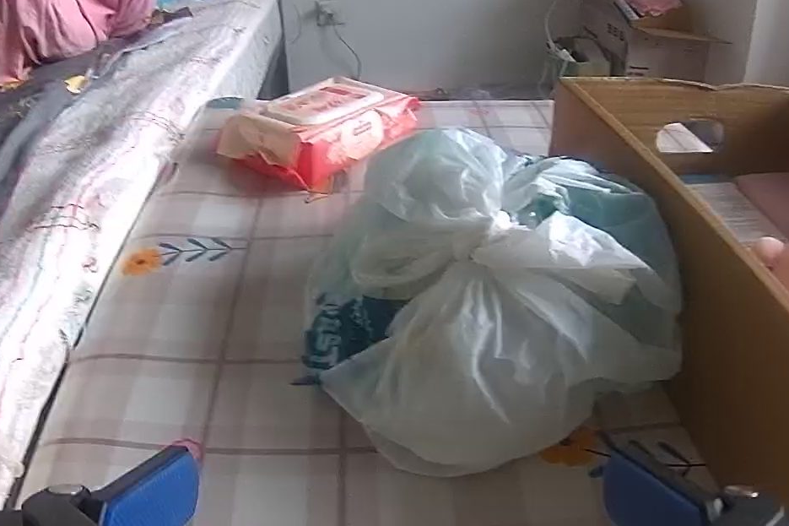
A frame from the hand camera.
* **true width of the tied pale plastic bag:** 22 centimeters
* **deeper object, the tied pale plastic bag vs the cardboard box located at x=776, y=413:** the tied pale plastic bag
